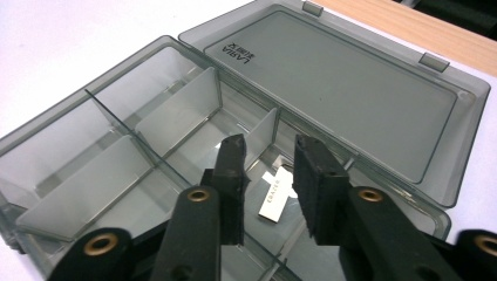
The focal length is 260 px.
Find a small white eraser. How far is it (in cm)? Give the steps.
Location: (276, 200)
Edges: (267, 218), (289, 171)
Span in pixels = √((289 − 267)² + (218 − 171)²) = 52 px
Physical span ≈ 3.3 cm
Depth = focal length × physical span ÷ span in pixels = 260 × 3.3 ÷ 52 = 16.5 cm
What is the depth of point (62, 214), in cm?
12.7
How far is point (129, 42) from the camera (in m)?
0.232
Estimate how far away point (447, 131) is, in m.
0.175
